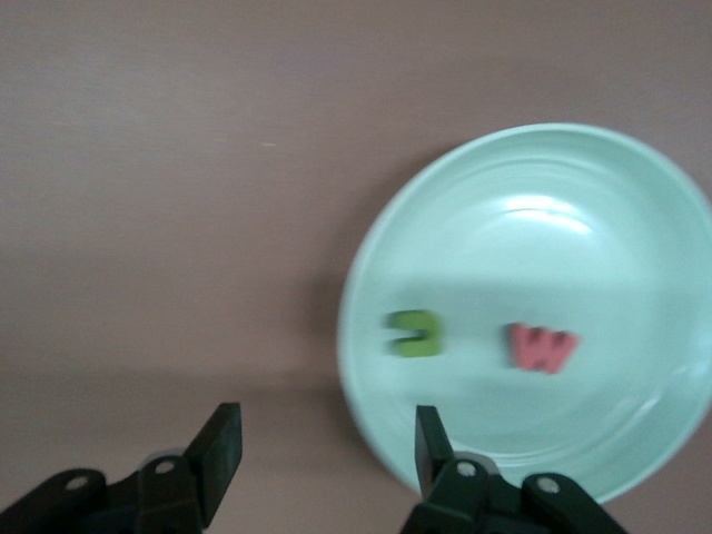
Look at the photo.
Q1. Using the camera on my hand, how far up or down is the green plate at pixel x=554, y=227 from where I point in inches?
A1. Up 2.9 in.

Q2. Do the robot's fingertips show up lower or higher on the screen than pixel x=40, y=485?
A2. Higher.

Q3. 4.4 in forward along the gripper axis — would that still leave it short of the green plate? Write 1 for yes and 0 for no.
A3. 0

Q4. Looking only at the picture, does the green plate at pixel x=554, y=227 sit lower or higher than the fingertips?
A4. Higher.

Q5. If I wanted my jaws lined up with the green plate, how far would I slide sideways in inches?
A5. Right 4.5 in.

